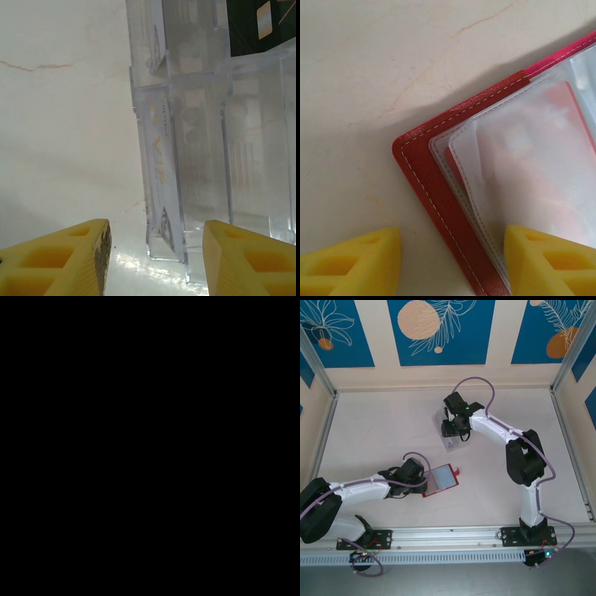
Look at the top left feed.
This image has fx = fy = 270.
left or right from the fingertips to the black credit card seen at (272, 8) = right
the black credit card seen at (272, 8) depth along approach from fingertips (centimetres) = 3.0
